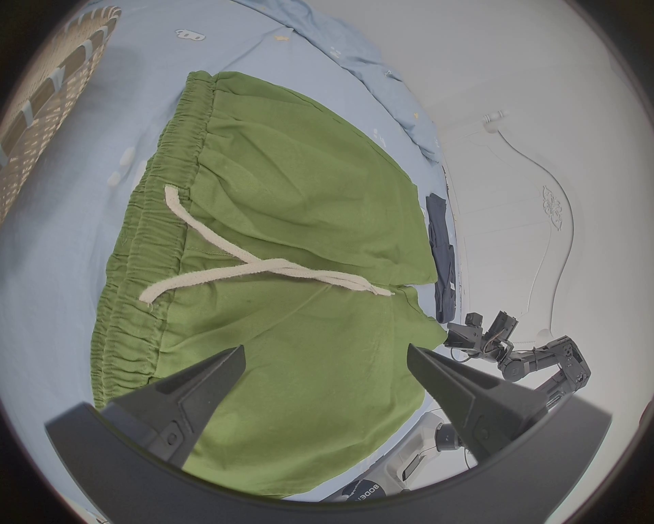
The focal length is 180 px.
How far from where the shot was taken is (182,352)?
78 mm

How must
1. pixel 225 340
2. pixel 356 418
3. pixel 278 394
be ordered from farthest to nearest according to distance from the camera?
1. pixel 356 418
2. pixel 278 394
3. pixel 225 340

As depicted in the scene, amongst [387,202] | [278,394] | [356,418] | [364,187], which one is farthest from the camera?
[387,202]

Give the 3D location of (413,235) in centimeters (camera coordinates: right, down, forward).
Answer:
(18.3, -5.7, 35.4)

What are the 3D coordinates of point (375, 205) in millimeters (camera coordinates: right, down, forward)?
(72, -85, 254)

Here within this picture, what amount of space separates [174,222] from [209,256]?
1.22 inches

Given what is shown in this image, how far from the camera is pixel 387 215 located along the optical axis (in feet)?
0.885

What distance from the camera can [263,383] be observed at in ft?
0.373

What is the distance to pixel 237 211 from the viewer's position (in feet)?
0.363

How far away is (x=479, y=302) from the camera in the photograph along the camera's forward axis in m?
0.685

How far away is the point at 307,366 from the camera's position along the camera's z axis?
14.0cm

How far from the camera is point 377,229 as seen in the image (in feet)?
0.772

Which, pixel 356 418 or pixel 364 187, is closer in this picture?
pixel 356 418

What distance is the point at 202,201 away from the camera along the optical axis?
9.5 cm

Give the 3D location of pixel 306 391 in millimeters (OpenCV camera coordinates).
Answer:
(-19, 115, 136)

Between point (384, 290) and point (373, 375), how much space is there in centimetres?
11.1

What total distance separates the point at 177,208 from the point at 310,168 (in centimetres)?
11.1

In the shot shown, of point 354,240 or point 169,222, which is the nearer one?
point 169,222

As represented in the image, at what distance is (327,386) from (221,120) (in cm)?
25.3

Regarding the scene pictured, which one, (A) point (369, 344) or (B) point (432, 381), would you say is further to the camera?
(A) point (369, 344)

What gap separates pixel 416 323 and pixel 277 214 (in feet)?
0.887

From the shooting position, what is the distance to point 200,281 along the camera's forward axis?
90 mm

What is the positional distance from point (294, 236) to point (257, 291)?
0.055 metres
